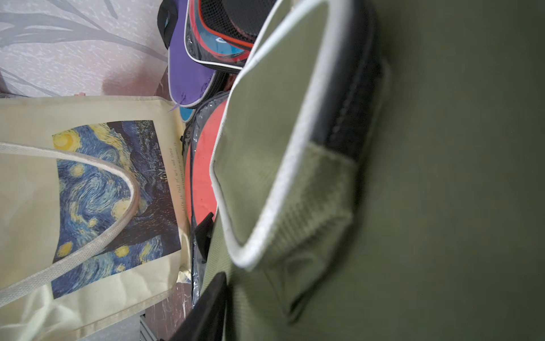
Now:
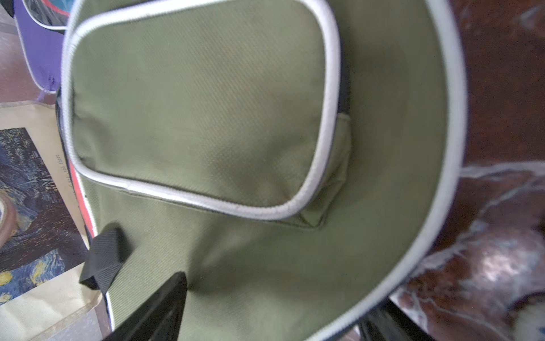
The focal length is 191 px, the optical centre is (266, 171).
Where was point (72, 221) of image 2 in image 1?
[174, 213]
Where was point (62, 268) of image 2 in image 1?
[160, 253]
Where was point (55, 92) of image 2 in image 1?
[185, 106]
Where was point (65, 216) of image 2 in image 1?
[168, 208]
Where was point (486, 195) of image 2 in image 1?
out of view
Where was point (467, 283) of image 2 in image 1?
out of view
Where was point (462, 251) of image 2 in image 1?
out of view
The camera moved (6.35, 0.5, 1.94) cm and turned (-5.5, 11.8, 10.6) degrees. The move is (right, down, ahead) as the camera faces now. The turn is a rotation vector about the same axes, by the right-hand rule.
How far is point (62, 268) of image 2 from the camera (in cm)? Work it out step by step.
Match in image 1: (160, 253)
Lens distortion: small, but non-square pixels can throw off triangulation
Depth by eye ≈ 23.4 cm
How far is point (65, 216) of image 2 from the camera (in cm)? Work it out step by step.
Match in image 1: (168, 208)
Lens distortion: small
With the camera's turn undone = (168, 208) rotated by (5.5, -11.8, -10.6) degrees = (123, 216)
Shift in x = 123 − 65 = 58 px
Pixels from centre = 123 − 266 = -143 px
Depth = (focal length × move right − pixels from centre × move ahead) ÷ shift = (191 × 6.35 − (-143) × 1.94) ÷ 58 = (1212.85 − (-277.42)) ÷ 58 = 1490.27 ÷ 58 = 25.7 cm
